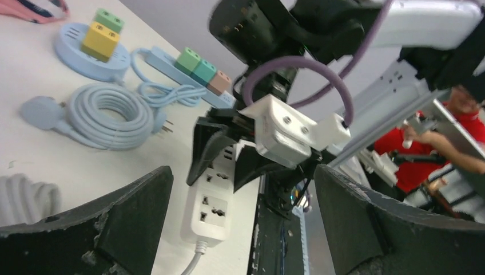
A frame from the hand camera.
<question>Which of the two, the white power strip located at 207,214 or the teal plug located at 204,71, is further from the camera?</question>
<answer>The farther one is the teal plug.</answer>
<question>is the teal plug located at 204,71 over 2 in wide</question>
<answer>No</answer>
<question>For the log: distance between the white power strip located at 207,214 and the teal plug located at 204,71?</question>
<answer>Roughly 35.8 cm in a straight line.</answer>
